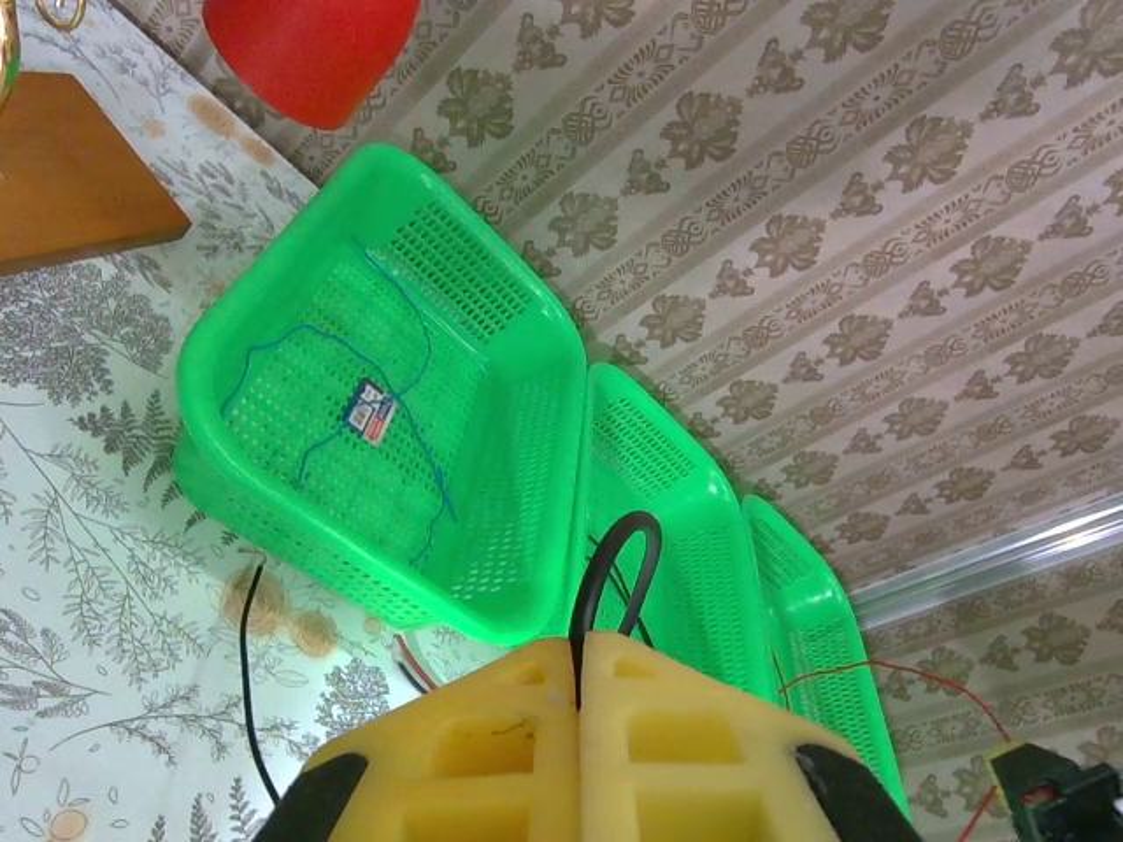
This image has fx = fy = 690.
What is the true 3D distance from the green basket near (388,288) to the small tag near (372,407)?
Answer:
The distance is about 0.144 metres.
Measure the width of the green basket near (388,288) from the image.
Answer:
Somewhere near 0.266 metres.
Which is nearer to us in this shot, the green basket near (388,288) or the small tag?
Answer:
It's the small tag.
